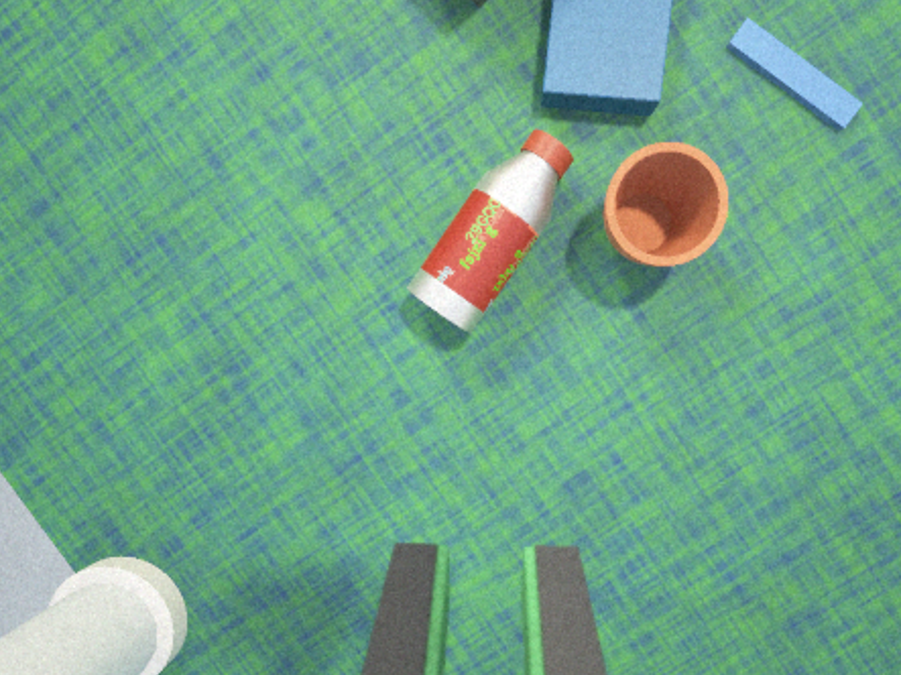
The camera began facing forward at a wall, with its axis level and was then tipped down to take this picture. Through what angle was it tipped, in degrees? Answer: 84
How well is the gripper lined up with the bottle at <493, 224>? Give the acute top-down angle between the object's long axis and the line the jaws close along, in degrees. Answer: 56
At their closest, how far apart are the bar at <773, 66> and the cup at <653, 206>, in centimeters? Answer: 9
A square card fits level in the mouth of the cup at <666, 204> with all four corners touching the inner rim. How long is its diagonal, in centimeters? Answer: 6
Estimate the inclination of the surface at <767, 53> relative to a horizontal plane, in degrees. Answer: 1
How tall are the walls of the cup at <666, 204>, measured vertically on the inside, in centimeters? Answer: 6
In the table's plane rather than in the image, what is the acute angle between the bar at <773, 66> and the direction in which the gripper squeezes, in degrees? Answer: 35
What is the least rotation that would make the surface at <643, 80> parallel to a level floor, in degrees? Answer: 0
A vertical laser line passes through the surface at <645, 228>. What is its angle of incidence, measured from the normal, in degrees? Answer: 0
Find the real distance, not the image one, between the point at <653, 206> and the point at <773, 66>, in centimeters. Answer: 11
